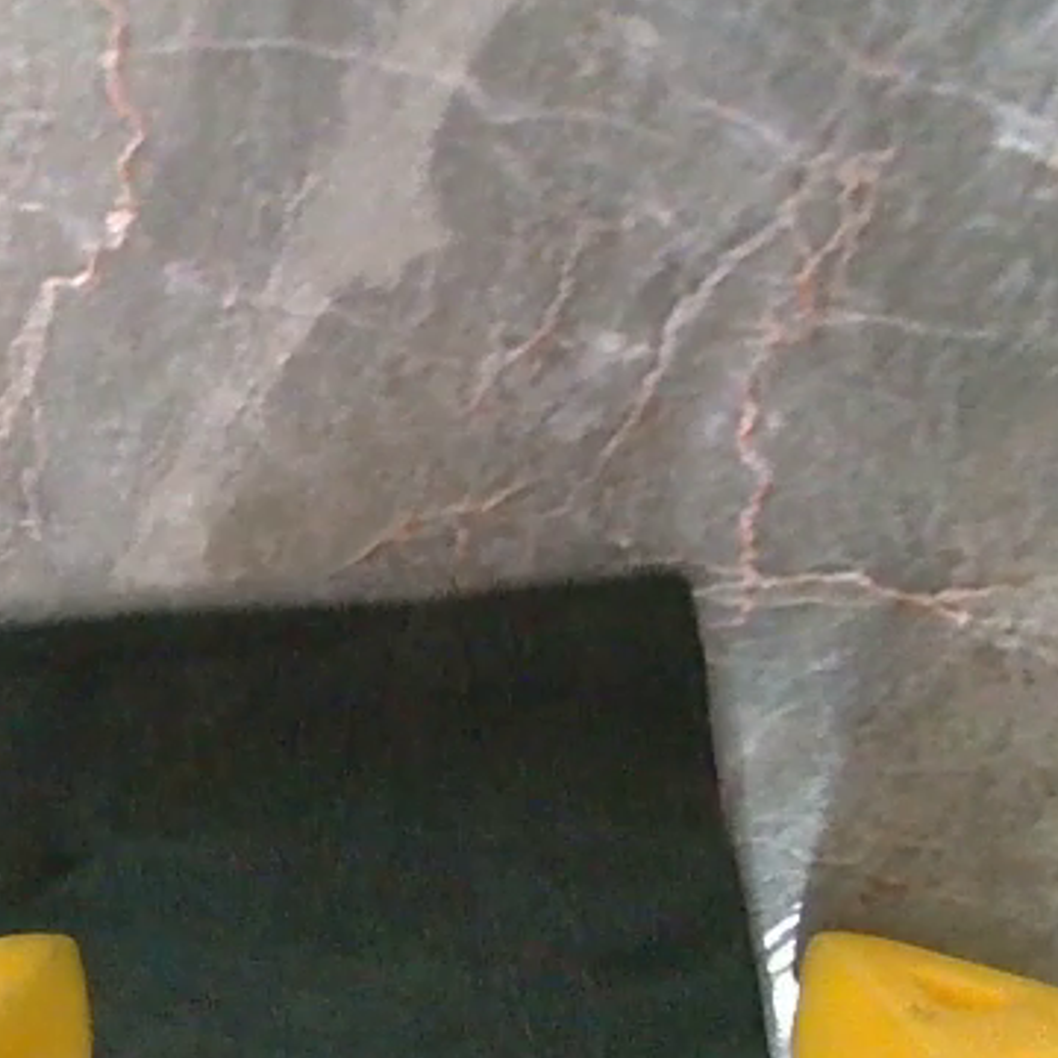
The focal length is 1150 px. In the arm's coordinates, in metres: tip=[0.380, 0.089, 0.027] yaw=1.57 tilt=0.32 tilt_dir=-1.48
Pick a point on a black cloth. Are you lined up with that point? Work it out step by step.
Black cloth: at (386, 871)
Spot straight below the gripper: (463, 928)
Offset right in the picture: about -0.007 m
Offset up in the picture: about 0.004 m
Picture right, in the arm's axes = (cos(yaw), sin(yaw)) = (cos(1.57), sin(1.57)) = (0.001, 1.000)
Picture up, in the arm's axes = (-sin(yaw), cos(yaw)) = (-1.000, 0.001)
Move = offset right * picture right + offset up * picture up = -0.007 * (0.001, 1.000) + 0.004 * (-1.000, 0.001) = (-0.004, -0.007) m
New position = tip + move = (0.380, 0.089) + (-0.004, -0.007) = (0.376, 0.082) m
Distance to move = sqrt((-0.004)^2 + (-0.007)^2) = 0.008 m
Lined up (within 0.02 m)? 0.008 < 0.02, so yes
